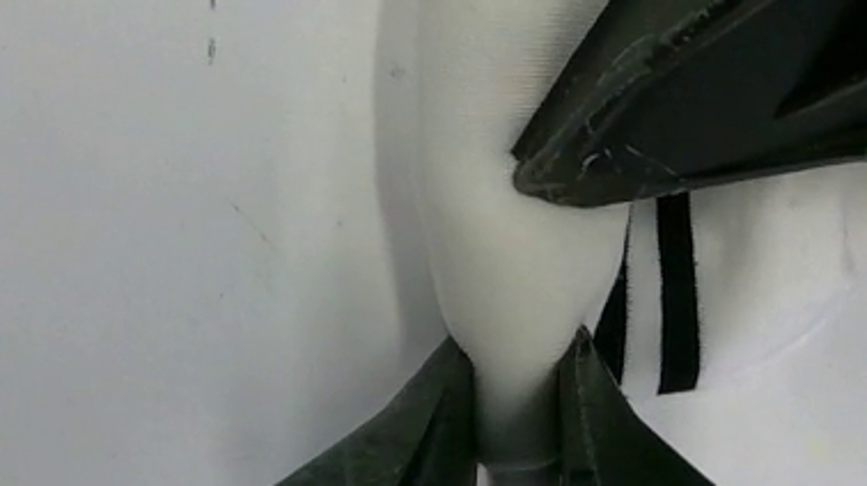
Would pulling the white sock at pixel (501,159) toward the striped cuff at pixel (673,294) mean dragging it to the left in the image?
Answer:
no
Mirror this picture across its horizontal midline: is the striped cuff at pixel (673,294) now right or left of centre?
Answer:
right
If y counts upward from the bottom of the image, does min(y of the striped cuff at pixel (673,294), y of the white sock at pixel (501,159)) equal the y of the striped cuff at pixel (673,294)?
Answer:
yes
